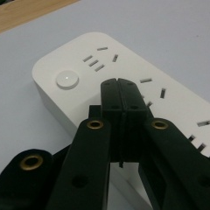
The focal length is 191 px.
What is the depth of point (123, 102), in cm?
8.6
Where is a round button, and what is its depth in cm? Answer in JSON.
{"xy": [66, 80], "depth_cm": 12.2}
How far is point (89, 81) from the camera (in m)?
0.124
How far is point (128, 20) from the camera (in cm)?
21.2
